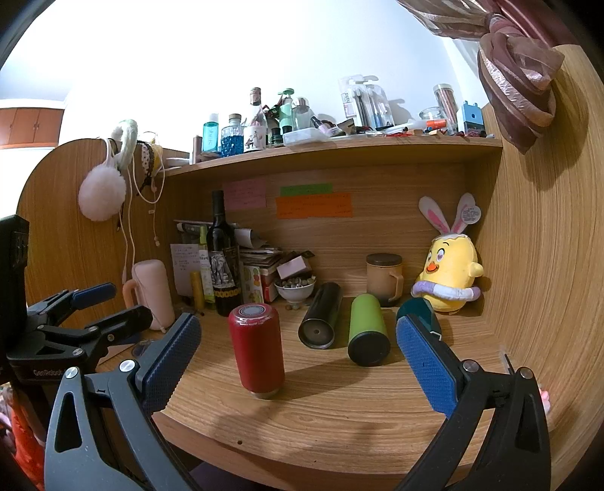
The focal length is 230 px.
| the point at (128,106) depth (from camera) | 31.2 inches. |
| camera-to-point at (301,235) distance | 25.5 inches. |
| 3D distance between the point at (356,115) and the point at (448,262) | 16.0 inches. |
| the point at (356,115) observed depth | 19.5 inches. |
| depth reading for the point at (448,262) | 16.2 inches. |
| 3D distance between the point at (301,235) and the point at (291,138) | 12.5 inches. |
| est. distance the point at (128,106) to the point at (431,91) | 52.4 inches. |
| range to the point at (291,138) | 14.5 inches. |
